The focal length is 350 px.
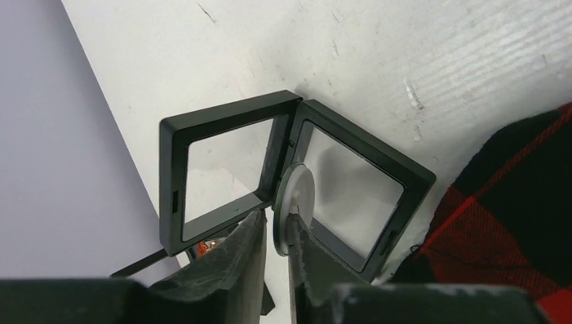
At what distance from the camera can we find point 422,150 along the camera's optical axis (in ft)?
0.46

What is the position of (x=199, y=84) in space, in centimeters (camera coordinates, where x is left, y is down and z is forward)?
(5.6, -5.0, 23.3)

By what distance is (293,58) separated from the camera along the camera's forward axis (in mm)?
173

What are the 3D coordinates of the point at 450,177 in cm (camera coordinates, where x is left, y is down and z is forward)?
(-6.4, 0.6, 13.5)

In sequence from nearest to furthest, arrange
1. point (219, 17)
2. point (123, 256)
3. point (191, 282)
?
point (191, 282) → point (219, 17) → point (123, 256)

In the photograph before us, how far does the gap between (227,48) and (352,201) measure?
111 millimetres

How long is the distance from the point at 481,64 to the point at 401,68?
2.8 centimetres

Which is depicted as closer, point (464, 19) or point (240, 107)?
point (464, 19)

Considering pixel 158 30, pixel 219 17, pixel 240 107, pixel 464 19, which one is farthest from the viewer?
pixel 158 30

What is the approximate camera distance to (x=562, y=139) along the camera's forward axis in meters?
0.10

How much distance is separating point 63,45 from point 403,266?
370 mm

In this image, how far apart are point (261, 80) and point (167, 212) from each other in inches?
3.40

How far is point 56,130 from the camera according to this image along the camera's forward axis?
1.072 feet

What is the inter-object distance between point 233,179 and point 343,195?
87mm

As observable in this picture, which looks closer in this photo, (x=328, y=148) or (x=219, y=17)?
(x=328, y=148)

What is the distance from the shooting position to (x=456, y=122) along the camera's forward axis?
128 millimetres

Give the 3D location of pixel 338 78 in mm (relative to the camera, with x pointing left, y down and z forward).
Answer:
(-23, -37, 158)

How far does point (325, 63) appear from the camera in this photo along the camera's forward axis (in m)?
0.16

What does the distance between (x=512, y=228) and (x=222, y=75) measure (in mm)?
167

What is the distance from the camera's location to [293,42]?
170 mm

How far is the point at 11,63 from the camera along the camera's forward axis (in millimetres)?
319

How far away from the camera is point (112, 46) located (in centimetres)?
30.3

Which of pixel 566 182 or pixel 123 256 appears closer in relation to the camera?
pixel 566 182
